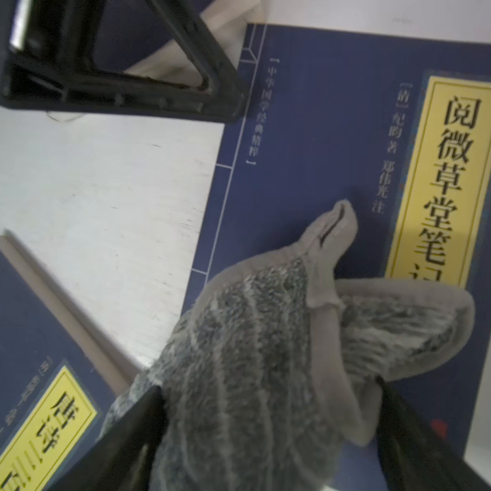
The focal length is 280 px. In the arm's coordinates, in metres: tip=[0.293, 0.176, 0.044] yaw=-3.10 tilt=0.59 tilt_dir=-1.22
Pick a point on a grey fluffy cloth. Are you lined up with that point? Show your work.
Grey fluffy cloth: pixel (281, 346)
Where the gripper would land: (263, 401)
Offset right in the picture ≈ 0.007 m
Offset up in the picture ≈ 0.021 m
Picture right, in the arm's axes = (cos(yaw), sin(yaw)) = (cos(-3.10), sin(-3.10)) = (-0.999, -0.042)
Picture up, in the arm's axes = (-sin(yaw), cos(yaw)) = (0.042, -0.999)
Move = offset right × picture right + offset up × picture up = 0.007 × (-0.999, -0.042) + 0.021 × (0.042, -0.999) = (-0.006, -0.021) m
New position = tip + move = (0.293, 0.176) + (-0.006, -0.021) = (0.287, 0.155) m
Length of the move = √((-0.006)² + (-0.021)²) = 0.022 m
Lined up (within 0.02 m)? 0.022 ≥ 0.02, so no
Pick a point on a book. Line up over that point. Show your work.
Book: pixel (385, 121)
Where the gripper would land: (263, 401)
Offset right in the picture ≈ 0.048 m
Offset up in the picture ≈ 0.106 m
Picture right, in the arm's axes = (cos(yaw), sin(yaw)) = (cos(-3.10), sin(-3.10)) = (-0.999, -0.042)
Picture up, in the arm's axes = (-sin(yaw), cos(yaw)) = (0.042, -0.999)
Move = offset right × picture right + offset up × picture up = 0.048 × (-0.999, -0.042) + 0.106 × (0.042, -0.999) = (-0.044, -0.108) m
New position = tip + move = (0.293, 0.176) + (-0.044, -0.108) = (0.249, 0.068) m
Length of the move = √((-0.044)² + (-0.108)²) = 0.117 m
Already lined up (within 0.02 m)? 0.117 ≥ 0.02, so no
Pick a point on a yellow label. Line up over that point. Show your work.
Yellow label: pixel (445, 190)
Where the gripper would land: (263, 401)
Offset right in the picture ≈ 0.072 m
Offset up in the picture ≈ 0.076 m
Picture right, in the arm's axes = (cos(yaw), sin(yaw)) = (cos(-3.10), sin(-3.10)) = (-0.999, -0.042)
Picture up, in the arm's axes = (-sin(yaw), cos(yaw)) = (0.042, -0.999)
Move = offset right × picture right + offset up × picture up = 0.072 × (-0.999, -0.042) + 0.076 × (0.042, -0.999) = (-0.069, -0.079) m
New position = tip + move = (0.293, 0.176) + (-0.069, -0.079) = (0.224, 0.097) m
Length of the move = √((-0.069)² + (-0.079)²) = 0.105 m
Already lined up (within 0.02 m)? 0.105 ≥ 0.02, so no
